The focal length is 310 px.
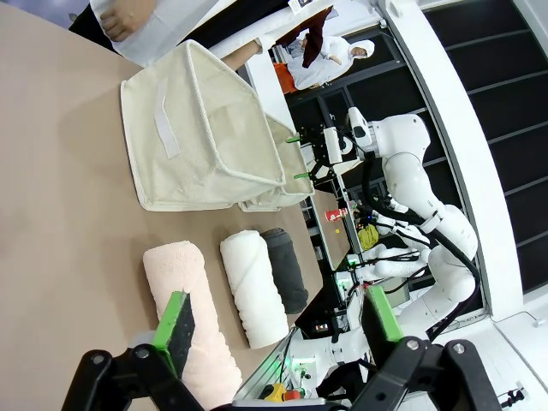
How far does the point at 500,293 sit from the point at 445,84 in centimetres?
295.2

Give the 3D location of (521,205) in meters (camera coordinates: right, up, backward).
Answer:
(3.355, 0.078, -3.258)

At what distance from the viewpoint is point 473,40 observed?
3.20 m

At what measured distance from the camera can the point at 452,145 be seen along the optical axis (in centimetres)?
350.6

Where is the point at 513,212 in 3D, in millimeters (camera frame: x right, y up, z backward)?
(3220, -26, -3310)

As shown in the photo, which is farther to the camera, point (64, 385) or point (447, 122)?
point (447, 122)

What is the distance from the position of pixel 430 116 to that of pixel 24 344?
4.39 m

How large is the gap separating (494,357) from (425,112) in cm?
319.2

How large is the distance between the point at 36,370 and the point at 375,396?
0.28 meters

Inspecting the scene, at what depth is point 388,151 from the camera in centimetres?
66.5

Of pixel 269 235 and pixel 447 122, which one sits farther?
pixel 447 122

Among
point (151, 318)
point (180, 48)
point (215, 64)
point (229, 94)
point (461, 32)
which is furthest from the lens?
point (461, 32)

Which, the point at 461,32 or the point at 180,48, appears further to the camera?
the point at 461,32

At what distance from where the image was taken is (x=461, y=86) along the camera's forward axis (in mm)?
3373

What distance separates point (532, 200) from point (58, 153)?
4757mm

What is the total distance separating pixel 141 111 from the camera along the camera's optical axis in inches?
15.83

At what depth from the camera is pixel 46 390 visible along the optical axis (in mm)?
187

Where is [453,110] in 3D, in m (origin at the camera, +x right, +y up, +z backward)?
(2.341, 1.318, -3.447)

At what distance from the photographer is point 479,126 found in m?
3.35

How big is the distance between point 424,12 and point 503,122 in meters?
1.88

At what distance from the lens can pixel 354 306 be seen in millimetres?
2239

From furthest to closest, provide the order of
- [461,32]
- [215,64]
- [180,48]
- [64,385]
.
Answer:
[461,32] > [215,64] > [180,48] > [64,385]

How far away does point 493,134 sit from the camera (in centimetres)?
329.6
